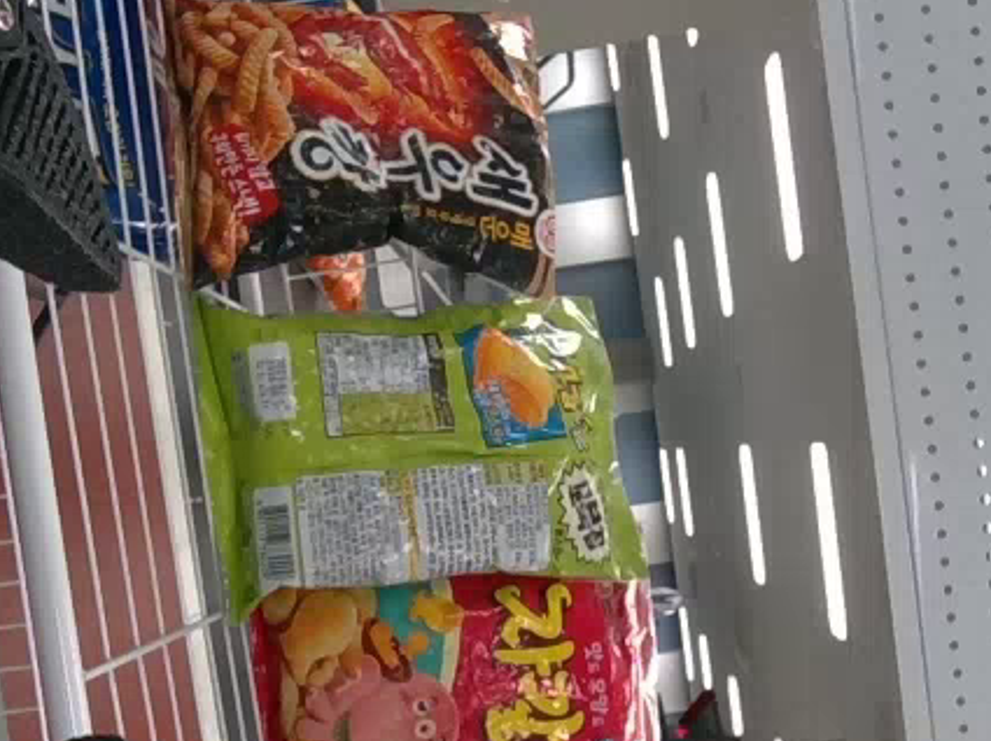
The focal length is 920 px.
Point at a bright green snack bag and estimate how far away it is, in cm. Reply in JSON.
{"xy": [388, 450], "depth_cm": 45.4}
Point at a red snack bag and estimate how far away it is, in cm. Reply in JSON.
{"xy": [481, 702], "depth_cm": 47.1}
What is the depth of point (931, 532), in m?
0.517
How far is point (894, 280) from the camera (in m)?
0.512
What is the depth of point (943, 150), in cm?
50.6
